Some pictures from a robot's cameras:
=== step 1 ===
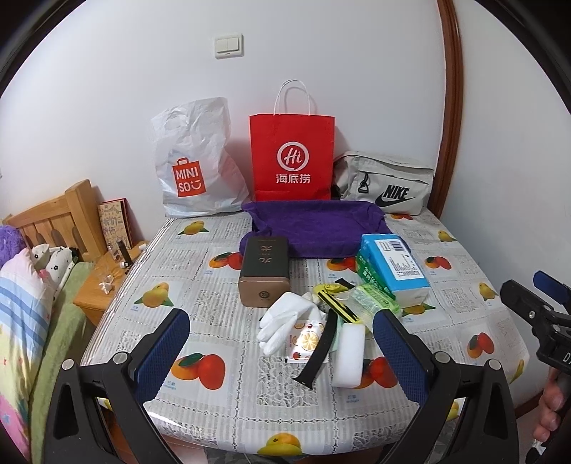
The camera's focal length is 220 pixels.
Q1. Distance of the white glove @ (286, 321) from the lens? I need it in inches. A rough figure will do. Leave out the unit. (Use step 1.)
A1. 11

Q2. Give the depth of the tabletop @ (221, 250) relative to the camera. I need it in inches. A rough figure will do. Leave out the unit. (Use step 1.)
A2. 19

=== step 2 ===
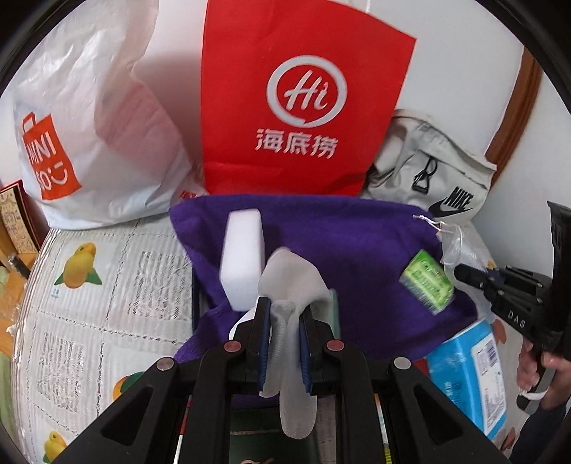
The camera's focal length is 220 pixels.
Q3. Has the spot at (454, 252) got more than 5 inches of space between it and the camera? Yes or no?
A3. Yes.

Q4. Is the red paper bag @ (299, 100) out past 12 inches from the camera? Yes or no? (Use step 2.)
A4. No.

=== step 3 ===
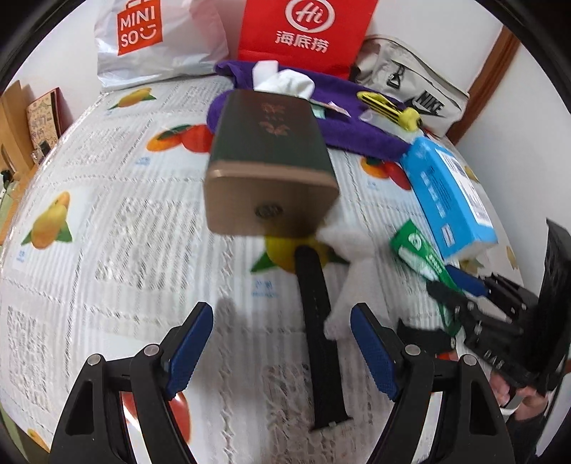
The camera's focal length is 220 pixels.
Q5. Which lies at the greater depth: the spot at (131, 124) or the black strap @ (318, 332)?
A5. spot at (131, 124)

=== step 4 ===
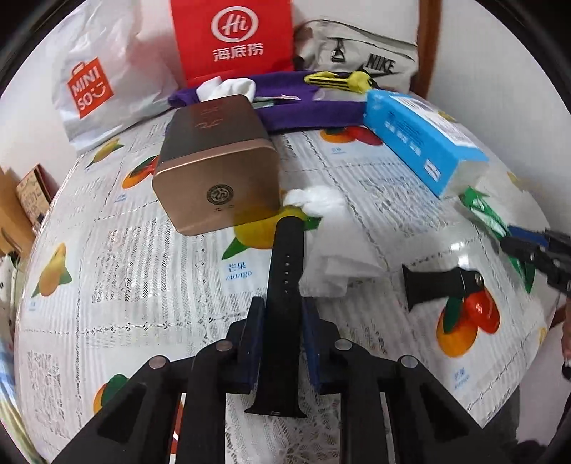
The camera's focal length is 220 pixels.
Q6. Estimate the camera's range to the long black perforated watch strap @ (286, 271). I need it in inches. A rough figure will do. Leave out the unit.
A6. 5

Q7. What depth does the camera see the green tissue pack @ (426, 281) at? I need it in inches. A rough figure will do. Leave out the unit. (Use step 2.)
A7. 9

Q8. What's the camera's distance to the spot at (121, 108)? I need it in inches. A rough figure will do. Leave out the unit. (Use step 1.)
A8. 20

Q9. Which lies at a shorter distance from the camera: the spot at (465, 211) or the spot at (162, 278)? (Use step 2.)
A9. spot at (162, 278)

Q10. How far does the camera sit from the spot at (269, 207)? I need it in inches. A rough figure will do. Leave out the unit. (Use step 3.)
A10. 5

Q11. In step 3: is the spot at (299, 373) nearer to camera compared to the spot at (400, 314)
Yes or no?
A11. Yes.

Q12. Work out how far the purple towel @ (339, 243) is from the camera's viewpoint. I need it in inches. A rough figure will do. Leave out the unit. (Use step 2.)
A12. 11

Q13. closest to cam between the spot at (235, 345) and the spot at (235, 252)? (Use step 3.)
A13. spot at (235, 345)

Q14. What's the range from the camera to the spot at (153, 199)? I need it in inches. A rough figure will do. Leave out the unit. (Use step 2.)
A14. 9

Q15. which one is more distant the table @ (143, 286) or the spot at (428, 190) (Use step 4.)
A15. spot at (428, 190)

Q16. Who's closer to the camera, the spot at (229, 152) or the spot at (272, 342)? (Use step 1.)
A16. spot at (272, 342)

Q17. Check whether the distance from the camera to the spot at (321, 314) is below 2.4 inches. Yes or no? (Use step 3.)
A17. No.

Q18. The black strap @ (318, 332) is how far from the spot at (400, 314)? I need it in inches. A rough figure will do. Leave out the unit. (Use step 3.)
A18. 3

